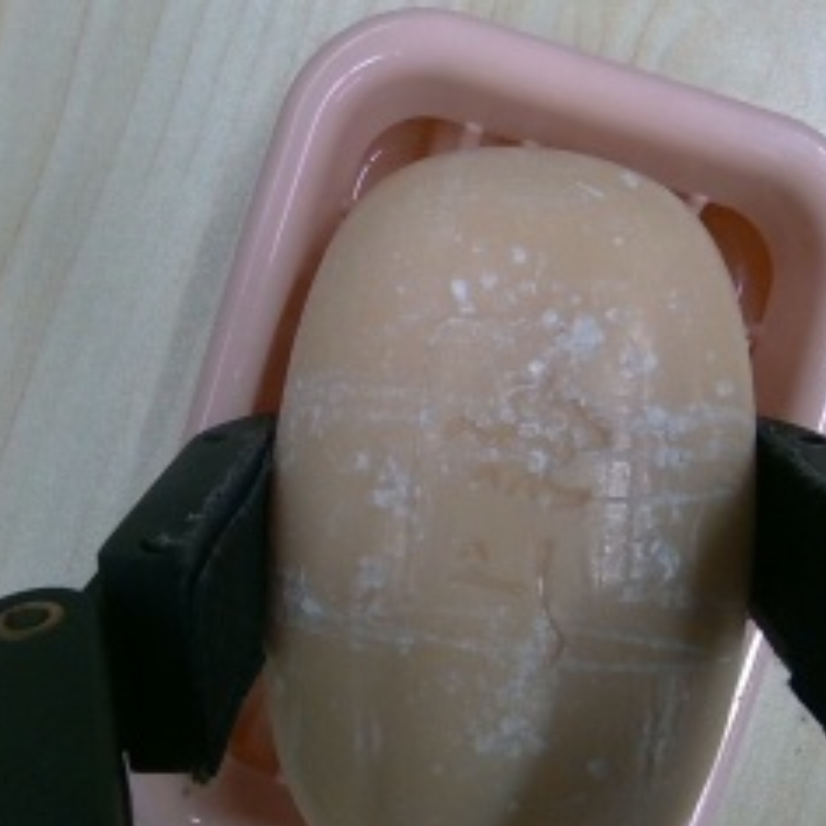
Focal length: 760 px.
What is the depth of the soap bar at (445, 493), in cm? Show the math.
True size: about 5.0 cm
Opposite edges: (274, 487), (749, 505)
Size in pixels = sqrt((749 - 274)^2 + (505 - 487)^2) = 475 px
Distance from the camera = focal length * true size / size in pixels = 760 * 5.0 / 475 = 8.0 cm
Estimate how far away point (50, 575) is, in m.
0.134
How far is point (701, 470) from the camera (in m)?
0.077
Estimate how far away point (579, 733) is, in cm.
7.3
